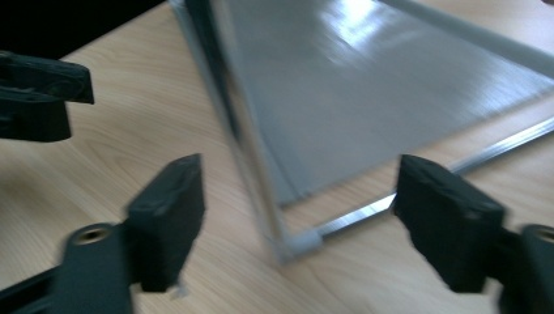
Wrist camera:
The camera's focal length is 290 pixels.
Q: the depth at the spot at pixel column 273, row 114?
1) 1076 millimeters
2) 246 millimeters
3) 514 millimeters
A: 2)
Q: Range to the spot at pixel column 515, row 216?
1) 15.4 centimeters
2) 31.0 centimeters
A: 1)
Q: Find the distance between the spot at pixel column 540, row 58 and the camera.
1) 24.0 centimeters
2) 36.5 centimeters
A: 1)
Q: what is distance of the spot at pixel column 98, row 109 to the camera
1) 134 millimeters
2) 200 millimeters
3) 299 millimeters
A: 3)
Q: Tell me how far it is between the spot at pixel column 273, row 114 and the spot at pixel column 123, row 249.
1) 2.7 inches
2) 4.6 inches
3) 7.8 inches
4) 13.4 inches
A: 3)
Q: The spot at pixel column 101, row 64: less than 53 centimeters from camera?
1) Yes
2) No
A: 1)
